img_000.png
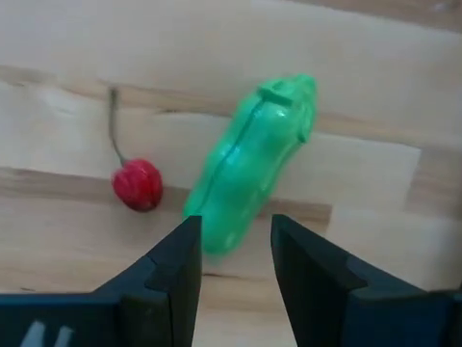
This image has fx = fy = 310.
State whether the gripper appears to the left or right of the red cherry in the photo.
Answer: right
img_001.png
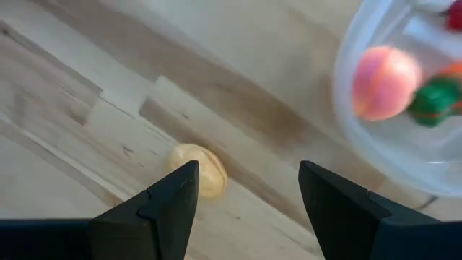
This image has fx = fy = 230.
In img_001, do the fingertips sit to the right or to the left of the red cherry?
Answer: left
